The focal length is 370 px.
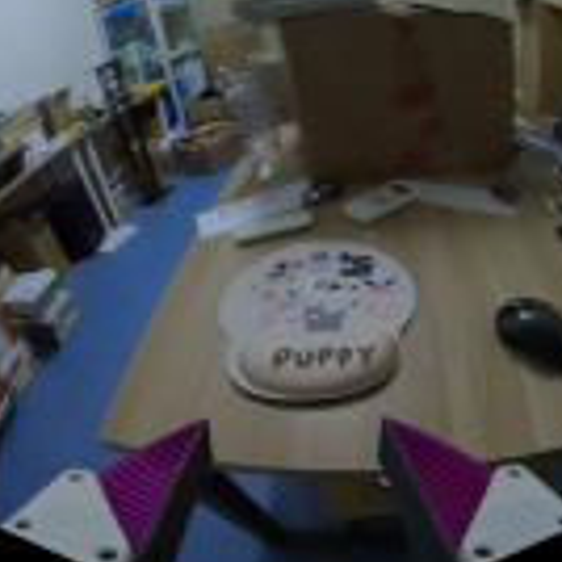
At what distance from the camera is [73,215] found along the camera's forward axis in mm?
1974

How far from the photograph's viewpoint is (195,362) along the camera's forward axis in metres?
0.39

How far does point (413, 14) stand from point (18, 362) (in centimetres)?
189.6

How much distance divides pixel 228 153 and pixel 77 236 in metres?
1.32

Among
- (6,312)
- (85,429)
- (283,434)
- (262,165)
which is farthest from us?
(6,312)

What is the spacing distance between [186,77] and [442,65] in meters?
3.16

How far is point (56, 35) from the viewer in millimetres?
2079

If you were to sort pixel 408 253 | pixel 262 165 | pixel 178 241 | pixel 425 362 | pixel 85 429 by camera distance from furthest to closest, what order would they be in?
1. pixel 178 241
2. pixel 85 429
3. pixel 262 165
4. pixel 408 253
5. pixel 425 362

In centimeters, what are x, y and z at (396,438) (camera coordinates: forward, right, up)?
(13.9, 4.8, -6.6)

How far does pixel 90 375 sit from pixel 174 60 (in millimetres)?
2860

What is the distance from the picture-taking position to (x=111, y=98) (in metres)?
2.21

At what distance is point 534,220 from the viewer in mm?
476

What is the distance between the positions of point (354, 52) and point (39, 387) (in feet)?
5.59

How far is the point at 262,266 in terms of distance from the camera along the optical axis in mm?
505

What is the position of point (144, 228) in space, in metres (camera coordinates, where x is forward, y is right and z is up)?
(2.275, -0.892, 0.344)

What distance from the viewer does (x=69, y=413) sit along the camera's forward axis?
122.0 centimetres

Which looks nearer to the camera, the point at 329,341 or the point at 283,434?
the point at 283,434

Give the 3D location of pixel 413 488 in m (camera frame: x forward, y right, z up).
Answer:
(0.104, 0.045, -0.071)

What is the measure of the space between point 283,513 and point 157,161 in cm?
270.7

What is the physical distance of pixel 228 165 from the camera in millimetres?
2766

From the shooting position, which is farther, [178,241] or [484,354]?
[178,241]

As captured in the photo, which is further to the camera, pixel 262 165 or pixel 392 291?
pixel 262 165

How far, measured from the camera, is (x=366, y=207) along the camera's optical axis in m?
0.55
